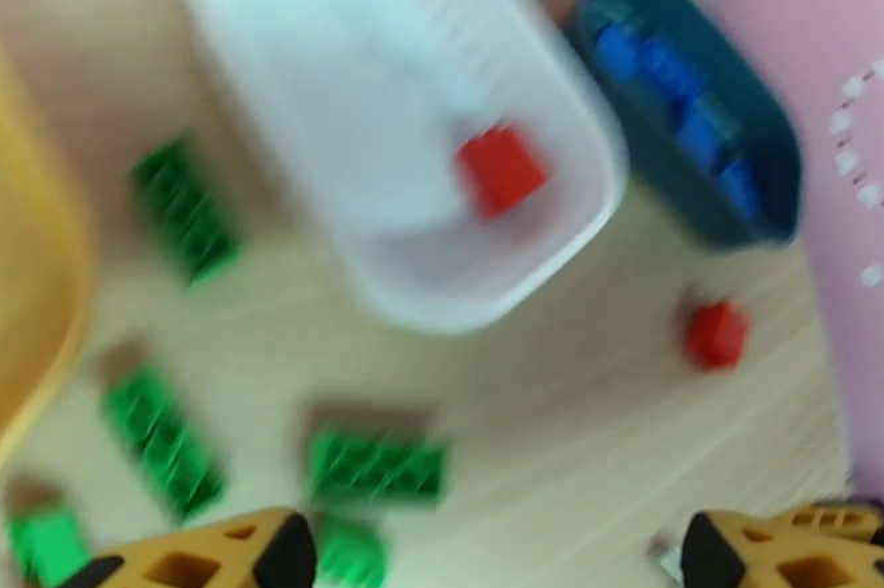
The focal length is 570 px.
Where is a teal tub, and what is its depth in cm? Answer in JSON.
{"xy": [704, 215], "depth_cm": 37.9}
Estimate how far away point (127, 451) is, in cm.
19.9
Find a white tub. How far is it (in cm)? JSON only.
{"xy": [464, 310], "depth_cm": 23.1}
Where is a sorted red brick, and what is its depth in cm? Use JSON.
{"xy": [500, 169], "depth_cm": 30.2}
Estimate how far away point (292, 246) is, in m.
0.264
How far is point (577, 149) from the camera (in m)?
0.307
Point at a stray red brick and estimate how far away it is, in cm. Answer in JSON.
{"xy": [714, 334], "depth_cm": 36.3}
